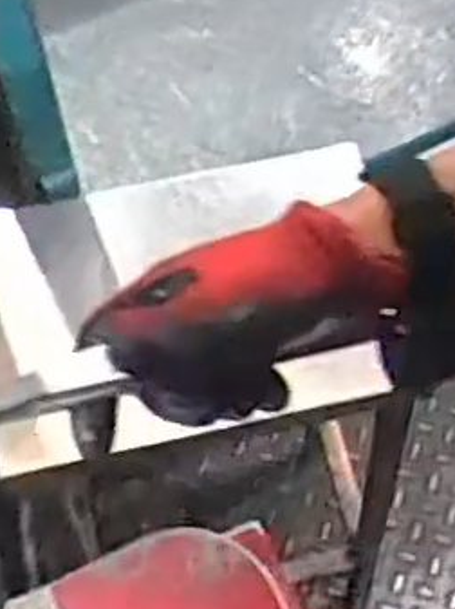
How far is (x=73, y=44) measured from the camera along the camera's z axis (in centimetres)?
131.8

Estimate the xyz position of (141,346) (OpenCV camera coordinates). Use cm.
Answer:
(-3.4, 1.6, 48.9)

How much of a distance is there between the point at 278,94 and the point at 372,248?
828mm

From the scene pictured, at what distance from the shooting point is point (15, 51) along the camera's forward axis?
34.77 inches

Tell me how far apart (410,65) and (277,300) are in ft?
2.792

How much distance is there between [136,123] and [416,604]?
62.9 cm

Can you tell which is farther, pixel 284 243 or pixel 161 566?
pixel 161 566

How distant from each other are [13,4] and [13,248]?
218mm

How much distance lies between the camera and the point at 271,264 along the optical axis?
49.9 centimetres

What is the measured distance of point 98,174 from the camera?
121.9 centimetres

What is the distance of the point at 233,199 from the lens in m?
1.006

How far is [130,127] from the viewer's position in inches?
50.37

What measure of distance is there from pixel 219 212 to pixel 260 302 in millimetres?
523

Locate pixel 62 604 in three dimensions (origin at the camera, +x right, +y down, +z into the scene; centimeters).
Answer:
(-7.7, 13.9, 57.0)

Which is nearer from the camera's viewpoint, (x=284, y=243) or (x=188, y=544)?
(x=284, y=243)

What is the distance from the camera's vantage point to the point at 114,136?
126.8cm

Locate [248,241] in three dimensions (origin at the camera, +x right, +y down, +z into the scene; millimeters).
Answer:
(9, -27, 515)

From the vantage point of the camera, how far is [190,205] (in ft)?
3.281

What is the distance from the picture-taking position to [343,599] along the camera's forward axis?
138.2 centimetres

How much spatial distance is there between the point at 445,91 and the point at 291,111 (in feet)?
0.544
